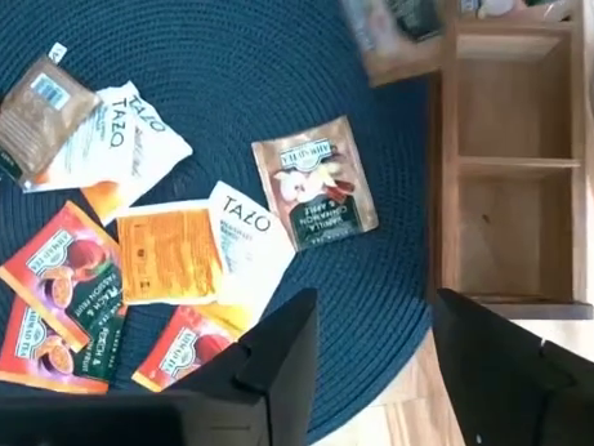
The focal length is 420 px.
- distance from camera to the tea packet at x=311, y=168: 11 inches
